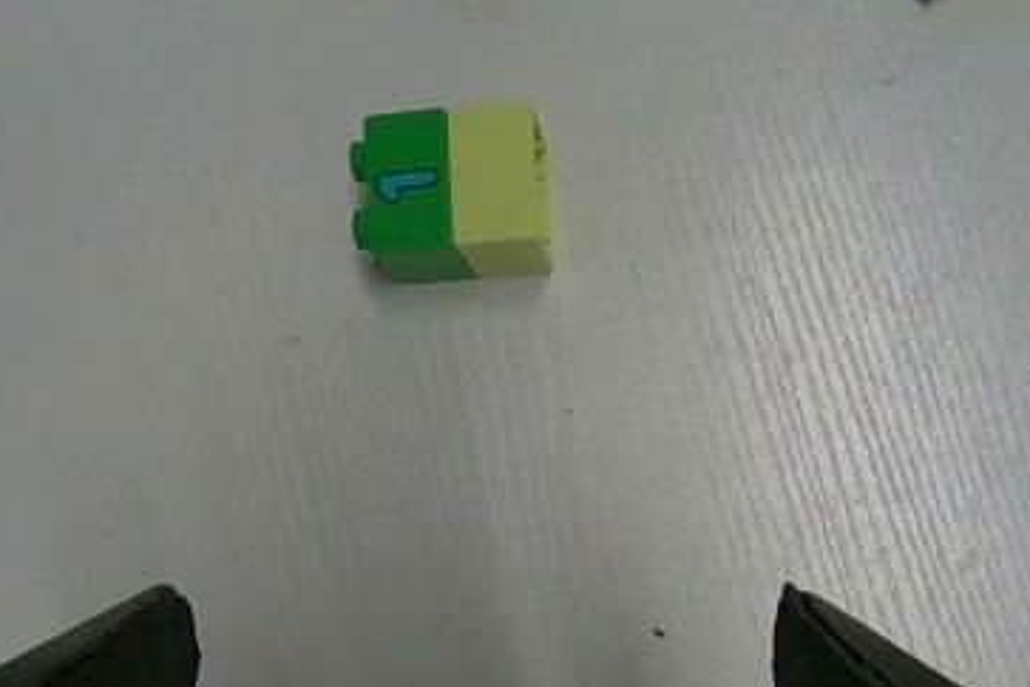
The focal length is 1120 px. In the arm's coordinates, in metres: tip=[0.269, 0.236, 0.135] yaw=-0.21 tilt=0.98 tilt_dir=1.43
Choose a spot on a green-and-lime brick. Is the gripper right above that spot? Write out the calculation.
Green-and-lime brick: pixel (455, 180)
Going straight down, the gripper lands at: (553, 606)
Error right in the picture ≈ -0.019 m
Error up in the picture ≈ 0.094 m
Picture right, in the arm's axes = (cos(yaw), sin(yaw)) = (cos(-0.21), sin(-0.21)) = (0.978, -0.208)
Picture up, in the arm's axes = (-sin(yaw), cos(yaw)) = (0.208, 0.978)
Move = error right · picture right + error up · picture up = -0.019 · (0.978, -0.208) + 0.094 · (0.208, 0.978) = (0.001, 0.096) m
Target = tip + move = (0.269, 0.236) + (0.001, 0.096) = (0.270, 0.332) m
Length of the move = √(0.001² + 0.096²) = 0.096 m
Lined up (within 0.02 m)? 0.096 ≥ 0.02, so no
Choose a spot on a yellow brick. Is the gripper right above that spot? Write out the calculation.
Yellow brick: pixel (500, 149)
Going straight down, the gripper lands at: (553, 606)
Error right in the picture ≈ -0.009 m
Error up in the picture ≈ 0.101 m
Picture right, in the arm's axes = (cos(yaw), sin(yaw)) = (cos(-0.21), sin(-0.21)) = (0.978, -0.208)
Picture up, in the arm's axes = (-sin(yaw), cos(yaw)) = (0.208, 0.978)
Move = error right · picture right + error up · picture up = -0.009 · (0.978, -0.208) + 0.101 · (0.208, 0.978) = (0.012, 0.101) m
Target = tip + move = (0.269, 0.236) + (0.012, 0.101) = (0.281, 0.337) m
Length of the move = √(0.012² + 0.101²) = 0.102 m
Lined up (within 0.02 m)? 0.102 ≥ 0.02, so no
